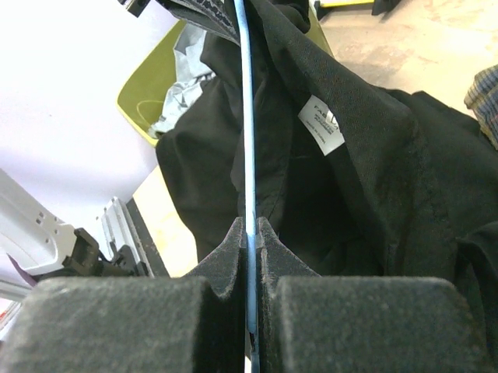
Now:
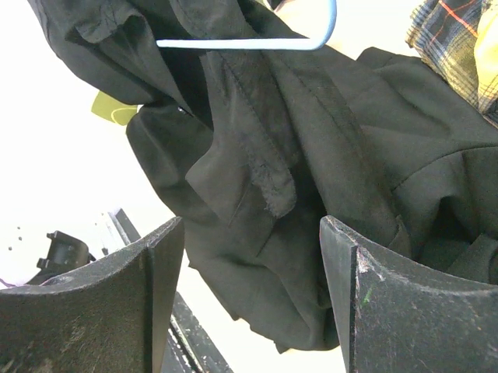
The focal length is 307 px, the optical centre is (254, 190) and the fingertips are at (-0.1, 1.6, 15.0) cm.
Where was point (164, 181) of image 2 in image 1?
[186, 204]
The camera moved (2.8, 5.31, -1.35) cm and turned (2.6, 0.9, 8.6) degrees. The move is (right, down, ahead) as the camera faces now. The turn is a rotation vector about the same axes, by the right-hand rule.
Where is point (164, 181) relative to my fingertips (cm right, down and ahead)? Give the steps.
Same point in image 1: (186, 204)
Lens distortion: small
With the camera's turn undone = (186, 204) rotated by (-2.6, -0.9, -8.6) degrees = (185, 228)
Shift in y = 228 − 181 = 47 px
Pixels from centre = 228 − 190 = 38 px
Depth = (focal length × move down − pixels from centre × move ahead) / shift = (307 × 5.31 − 38 × (-1.35)) / 47 = (1630.17 − (-51.3)) / 47 = 1681.47 / 47 = 35.8 cm
Right of the camera = (x − centre x) × depth / focal length = (164 − 254) × 35.8 / 307 = -10.5 cm
Down from the camera = (y − centre y) × depth / focal length = (181 − 190) × 35.8 / 307 = -1.0 cm
From the fingertips = (right, down, depth) − fingertips = (-10.5, -1.0, 35.8) − (-0.1, 1.6, 15.0) = (-10.4, -2.6, 20.8) cm
Between the fingers? no
